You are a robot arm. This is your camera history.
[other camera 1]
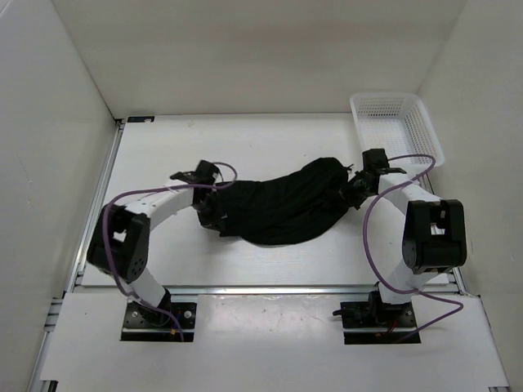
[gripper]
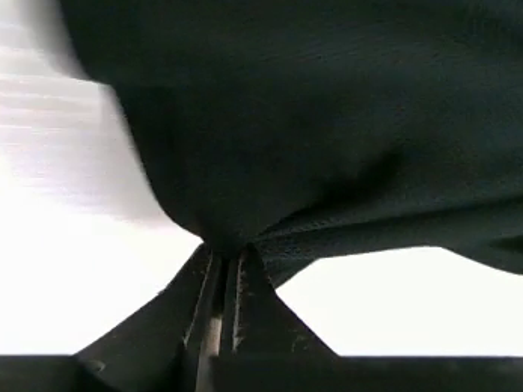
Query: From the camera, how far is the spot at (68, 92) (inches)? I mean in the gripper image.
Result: The z-distance from the camera to the spot at (68, 92) is 6 in.
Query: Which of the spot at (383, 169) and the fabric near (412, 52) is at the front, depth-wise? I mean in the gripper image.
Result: Weighing the spot at (383, 169) against the fabric near (412, 52) for camera distance, the nearer is the fabric near (412, 52).
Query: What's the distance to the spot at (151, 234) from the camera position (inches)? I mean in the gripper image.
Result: The range from the camera to the spot at (151, 234) is 8 in.
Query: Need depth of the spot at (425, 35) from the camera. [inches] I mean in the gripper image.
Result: The camera is separated from the spot at (425, 35) by 6 in.
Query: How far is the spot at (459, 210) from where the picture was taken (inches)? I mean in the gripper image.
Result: The spot at (459, 210) is at a depth of 8 in.
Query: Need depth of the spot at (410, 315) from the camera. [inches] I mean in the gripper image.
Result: The distance between the lens and the spot at (410, 315) is 11 in.
